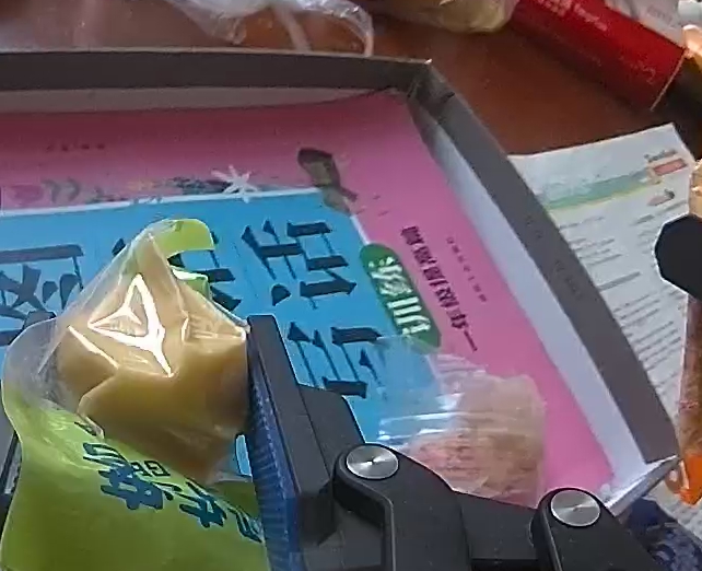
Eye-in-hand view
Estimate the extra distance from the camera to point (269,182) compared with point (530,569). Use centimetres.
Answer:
Roughly 19.7 centimeters
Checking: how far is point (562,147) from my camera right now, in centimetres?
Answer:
Roughly 42.7 centimeters
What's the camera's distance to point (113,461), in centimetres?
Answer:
Roughly 8.9 centimeters
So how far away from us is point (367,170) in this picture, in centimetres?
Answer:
Roughly 30.4 centimeters
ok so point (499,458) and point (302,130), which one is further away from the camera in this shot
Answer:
Point (302,130)
